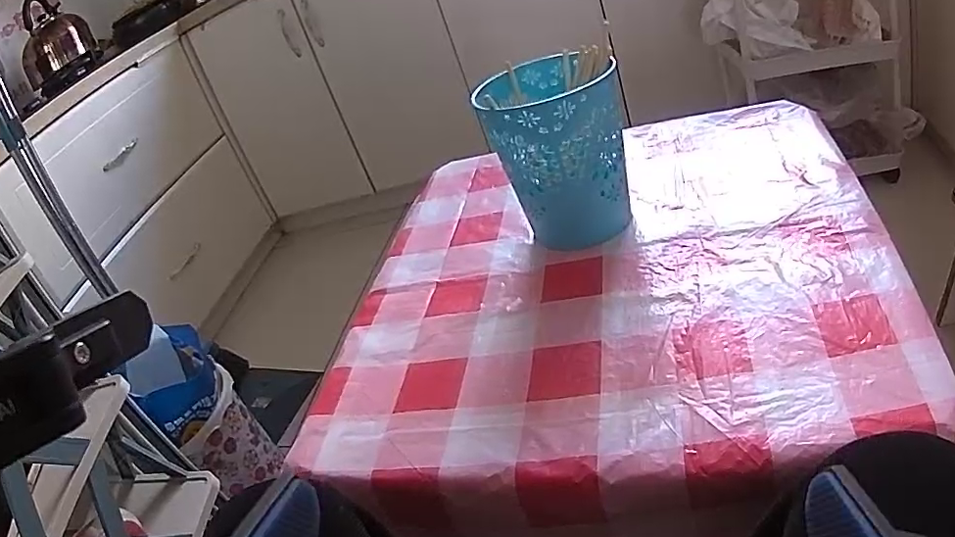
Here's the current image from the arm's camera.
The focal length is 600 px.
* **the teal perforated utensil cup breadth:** 109 millimeters
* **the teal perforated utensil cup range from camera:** 496 millimeters
